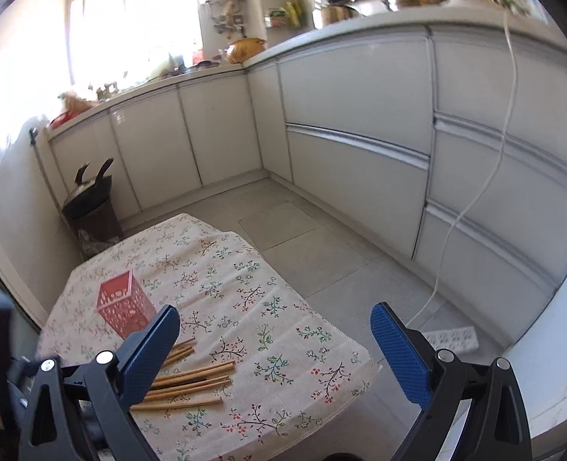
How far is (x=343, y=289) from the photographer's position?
0.721 meters

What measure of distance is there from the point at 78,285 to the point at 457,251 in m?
1.015

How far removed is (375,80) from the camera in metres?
0.516

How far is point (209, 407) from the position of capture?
0.775ft

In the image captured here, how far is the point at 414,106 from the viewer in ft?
1.490

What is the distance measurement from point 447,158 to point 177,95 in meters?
1.270

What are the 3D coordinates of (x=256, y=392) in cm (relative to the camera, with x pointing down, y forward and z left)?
(21.1, 25.6, 3.4)

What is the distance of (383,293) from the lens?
68.2cm

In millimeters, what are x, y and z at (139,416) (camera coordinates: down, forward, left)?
(266, 213, 205)

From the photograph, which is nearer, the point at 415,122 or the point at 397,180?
the point at 415,122

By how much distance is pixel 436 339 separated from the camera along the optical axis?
0.483 meters

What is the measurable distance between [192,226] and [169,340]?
0.574m

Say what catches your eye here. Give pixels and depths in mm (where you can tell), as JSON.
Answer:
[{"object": "pink perforated basket", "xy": [125, 303], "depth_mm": 290}, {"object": "white cable", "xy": [488, 183]}, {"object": "dark wok", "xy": [89, 190], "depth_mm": 786}, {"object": "flowered tablecloth", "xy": [241, 295], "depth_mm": 409}]

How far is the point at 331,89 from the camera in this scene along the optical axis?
0.684m

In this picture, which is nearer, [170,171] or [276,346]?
[276,346]

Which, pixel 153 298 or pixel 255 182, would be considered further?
pixel 255 182

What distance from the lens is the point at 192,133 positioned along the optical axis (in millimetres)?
1201

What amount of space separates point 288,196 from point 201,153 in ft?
1.876
